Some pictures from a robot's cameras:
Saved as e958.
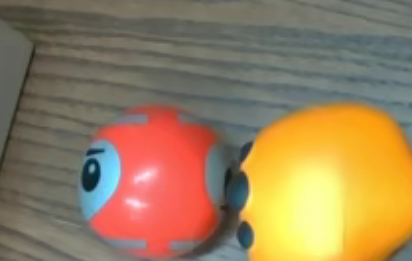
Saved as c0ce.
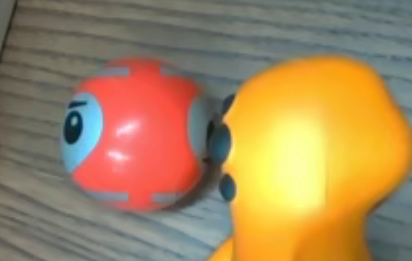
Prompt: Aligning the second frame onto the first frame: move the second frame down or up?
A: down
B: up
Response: A

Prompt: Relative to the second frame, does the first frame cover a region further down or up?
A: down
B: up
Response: B

